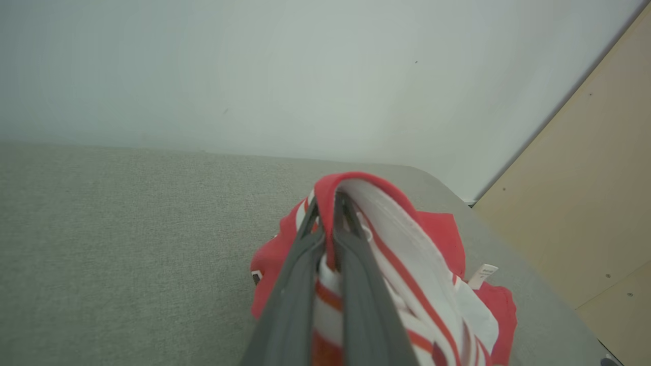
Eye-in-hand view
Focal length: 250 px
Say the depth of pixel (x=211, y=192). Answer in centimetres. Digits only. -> 27.5
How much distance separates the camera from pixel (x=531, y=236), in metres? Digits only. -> 1.007
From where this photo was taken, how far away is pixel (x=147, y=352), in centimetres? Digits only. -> 14.5
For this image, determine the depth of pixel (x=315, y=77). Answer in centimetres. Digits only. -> 50.1
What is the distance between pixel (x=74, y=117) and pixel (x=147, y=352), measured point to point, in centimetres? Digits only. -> 42.6
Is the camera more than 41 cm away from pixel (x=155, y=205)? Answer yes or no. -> no
